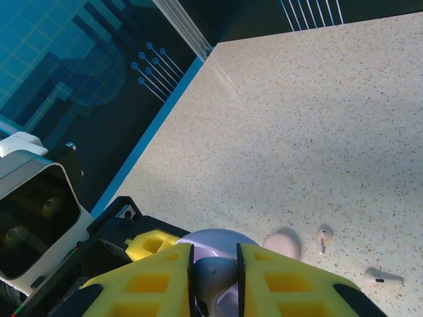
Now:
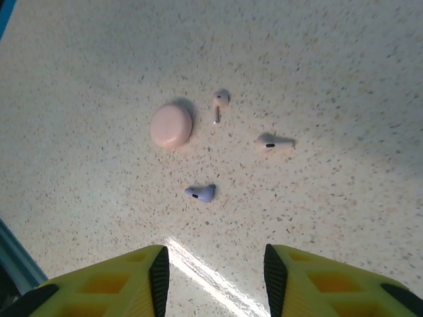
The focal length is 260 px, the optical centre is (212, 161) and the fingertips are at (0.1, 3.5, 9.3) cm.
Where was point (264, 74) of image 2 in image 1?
[362, 215]
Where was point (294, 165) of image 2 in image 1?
[406, 302]
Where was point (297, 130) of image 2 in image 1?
[402, 268]
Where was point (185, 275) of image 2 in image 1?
out of view
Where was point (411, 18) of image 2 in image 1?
out of view
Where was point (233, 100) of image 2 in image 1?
[336, 235]
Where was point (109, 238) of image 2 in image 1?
out of view
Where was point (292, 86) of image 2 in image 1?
[391, 228]
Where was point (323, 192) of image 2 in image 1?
out of view
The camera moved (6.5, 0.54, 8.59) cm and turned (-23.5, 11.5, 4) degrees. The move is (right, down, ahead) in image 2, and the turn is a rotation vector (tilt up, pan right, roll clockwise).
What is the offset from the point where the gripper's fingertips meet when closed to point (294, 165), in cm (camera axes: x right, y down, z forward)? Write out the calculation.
In image 1: (406, 302)
Lens distortion: too large to triangulate
Depth by eye ≈ 22.9 cm
Right of the camera = (x - centre x) × depth / focal length = (294 - 212) × 22.9 / 260 = 7.2 cm
Down from the camera = (y - centre y) × depth / focal length = (165 - 161) × 22.9 / 260 = 0.4 cm
From the fingertips = (right, down, depth) - fingertips = (7.2, 0.4, 22.9) - (0.1, 3.5, 9.3) = (7.1, -3.1, 13.6) cm
Between the fingers? no
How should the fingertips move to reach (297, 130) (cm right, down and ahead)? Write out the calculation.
In image 1: (402, 268)
Lens distortion: too large to triangulate
Depth by eye ≈ 23.2 cm
Right of the camera = (x - centre x) × depth / focal length = (297 - 212) × 23.2 / 260 = 7.6 cm
Down from the camera = (y - centre y) × depth / focal length = (130 - 161) × 23.2 / 260 = -2.8 cm
From the fingertips = (right, down, depth) - fingertips = (7.6, -2.8, 23.2) - (0.1, 3.5, 9.3) = (7.5, -6.3, 13.9) cm
Between the fingers? no
